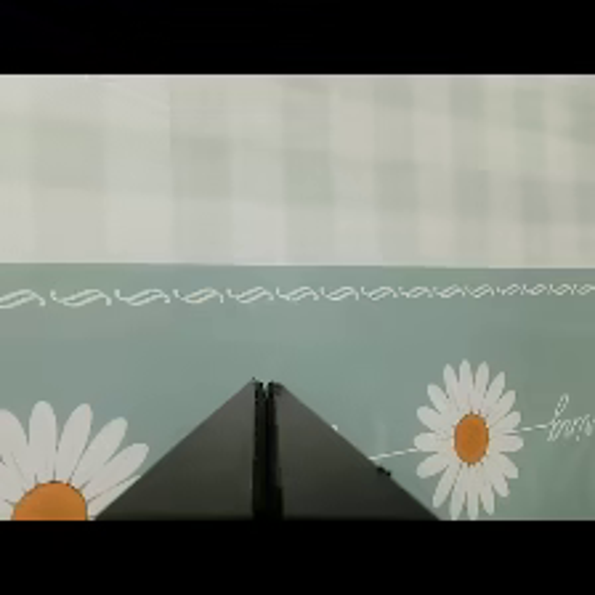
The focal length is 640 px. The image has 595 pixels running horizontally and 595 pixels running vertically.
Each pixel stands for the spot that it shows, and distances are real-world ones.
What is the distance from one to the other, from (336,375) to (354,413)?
2.9cm

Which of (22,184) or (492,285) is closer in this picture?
(22,184)

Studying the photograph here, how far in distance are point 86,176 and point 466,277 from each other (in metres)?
0.29

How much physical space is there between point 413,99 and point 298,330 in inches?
7.75

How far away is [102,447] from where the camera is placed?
336 millimetres

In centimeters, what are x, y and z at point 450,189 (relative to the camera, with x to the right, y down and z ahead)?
(13.0, -8.9, 48.2)

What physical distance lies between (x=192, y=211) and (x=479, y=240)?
0.24m

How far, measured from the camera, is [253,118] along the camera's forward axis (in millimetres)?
396

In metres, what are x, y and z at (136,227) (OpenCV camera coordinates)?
(-0.078, -0.045, 0.354)

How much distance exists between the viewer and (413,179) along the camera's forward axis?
46.3cm

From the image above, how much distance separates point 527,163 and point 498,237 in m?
0.07

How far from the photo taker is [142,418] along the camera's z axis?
34.8 centimetres

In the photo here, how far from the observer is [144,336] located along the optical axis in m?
0.35

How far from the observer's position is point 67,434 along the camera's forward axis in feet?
1.07

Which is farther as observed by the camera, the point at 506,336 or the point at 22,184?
the point at 506,336

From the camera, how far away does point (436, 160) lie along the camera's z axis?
47.6 centimetres

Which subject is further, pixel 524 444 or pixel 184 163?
pixel 524 444

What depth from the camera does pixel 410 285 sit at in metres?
0.46

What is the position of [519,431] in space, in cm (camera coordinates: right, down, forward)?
(19.4, 9.9, 51.1)

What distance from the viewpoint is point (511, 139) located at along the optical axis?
1.709 ft

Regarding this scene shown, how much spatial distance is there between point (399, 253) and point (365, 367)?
8.7 cm
